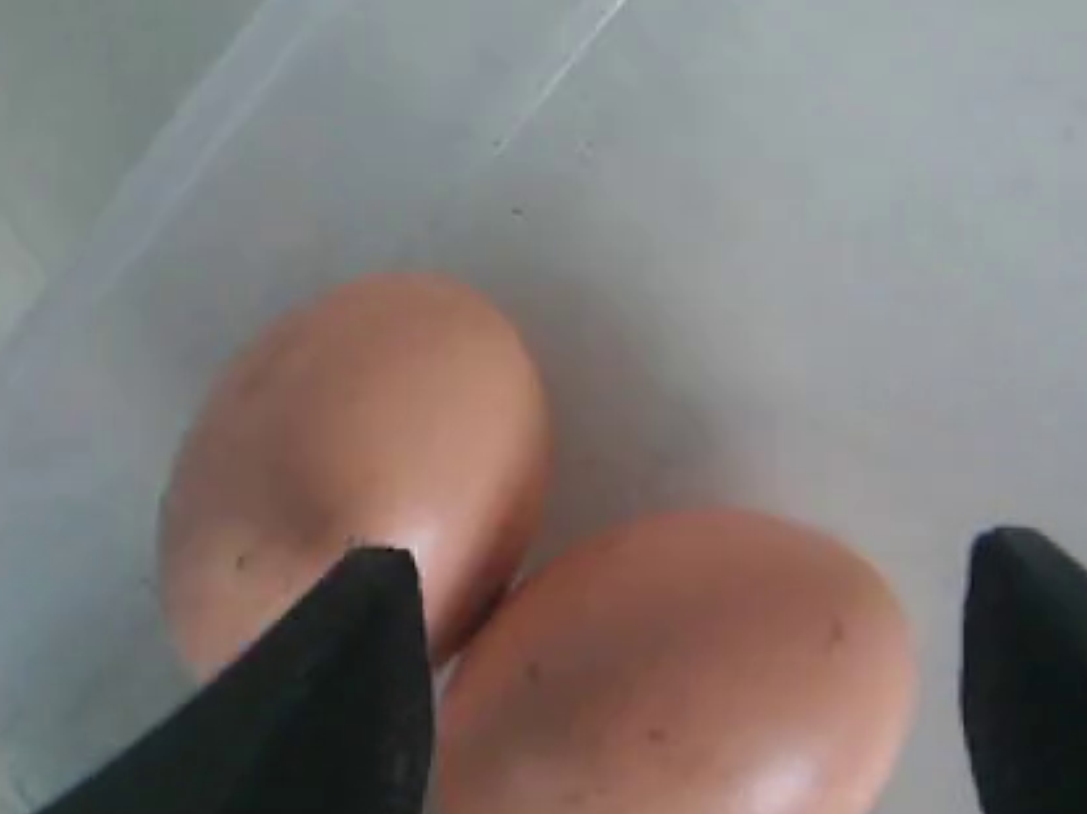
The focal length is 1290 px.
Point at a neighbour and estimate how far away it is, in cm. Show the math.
Position in the image: (353, 445)
Edges: (169, 489), (548, 456)
Span in the image = sqrt((548 - 169)**2 + (489 - 456)**2) = 380 px
Real span ~ 4.2 cm
Depth = focal length * real span / span in the image = 1290 * 4.2 / 380 = 14.3 cm
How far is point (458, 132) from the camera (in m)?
0.18
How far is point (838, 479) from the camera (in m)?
0.17
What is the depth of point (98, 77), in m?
0.20
